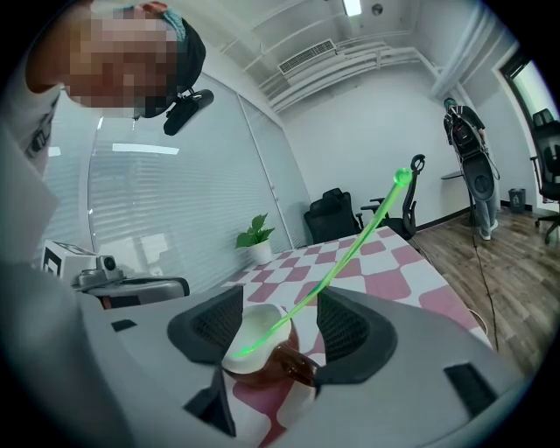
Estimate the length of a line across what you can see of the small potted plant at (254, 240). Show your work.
Real size ≈ 19.6 cm
Endpoints: (253, 259), (256, 217)
Size in the image = √((256 − 253)² + (259 − 217)²) = 42 px
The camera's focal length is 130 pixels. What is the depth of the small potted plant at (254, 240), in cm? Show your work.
Distance from the camera = focal length × real size ÷ size in the image = 130 × 19.6 ÷ 42 = 60.7 cm
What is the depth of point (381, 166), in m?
1.635
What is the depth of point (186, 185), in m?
0.507
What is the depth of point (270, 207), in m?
1.015
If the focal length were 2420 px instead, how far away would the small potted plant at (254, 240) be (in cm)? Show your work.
Distance from the camera = focal length × real size ÷ size in the image = 2420 × 19.6 ÷ 42 = 1129.3 cm
